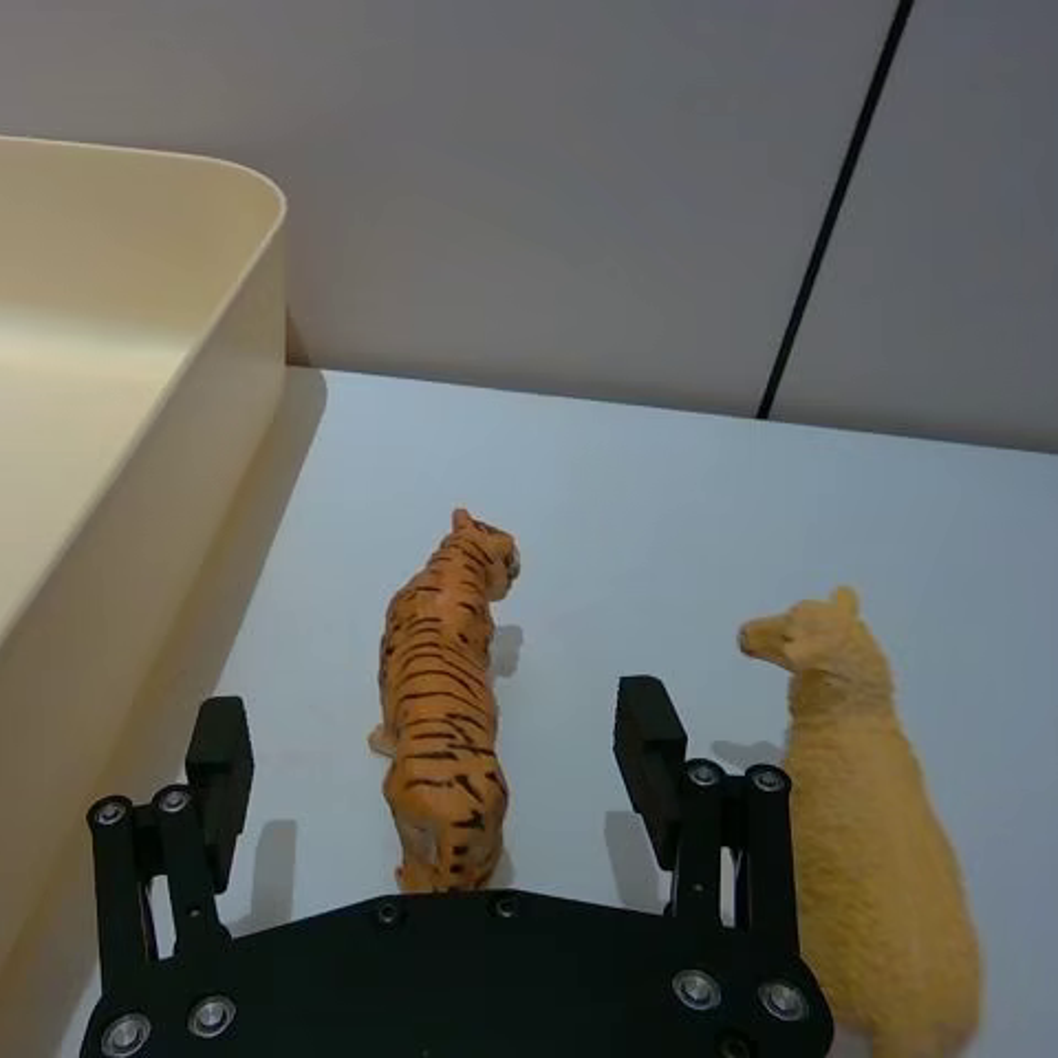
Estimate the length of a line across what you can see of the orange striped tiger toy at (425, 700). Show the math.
Actual span ≈ 2.5 cm
Edge pixels: (379, 698), (494, 703)
Span in pixels = sqrt((494 - 379)^2 + (703 - 698)^2) = 115 px
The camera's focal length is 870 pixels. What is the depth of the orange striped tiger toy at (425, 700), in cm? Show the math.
Distance = focal length * actual span / span in pixels = 870 * 2.5 / 115 = 18.9 cm
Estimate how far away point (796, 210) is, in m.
0.29
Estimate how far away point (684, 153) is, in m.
0.29
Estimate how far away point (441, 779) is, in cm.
16.6
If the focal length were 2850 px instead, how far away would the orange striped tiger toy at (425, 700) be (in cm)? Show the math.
Distance = focal length * actual span / span in pixels = 2850 * 2.5 / 115 = 62.0 cm
